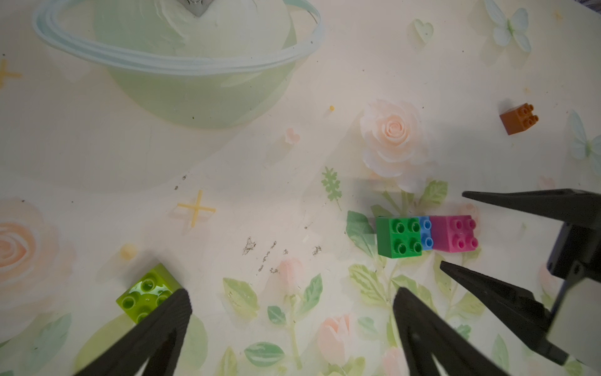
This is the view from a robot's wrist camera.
[request] Is it accurate to tell a viewer of this photo that the green brick near (157,285) sits on the right side of the pink brick near (454,238)?
[reply] no
[request] Panning a tight window horizontally from the green brick near (157,285) toward the pink brick near (454,238): is that a pan to the right or left?
[reply] right
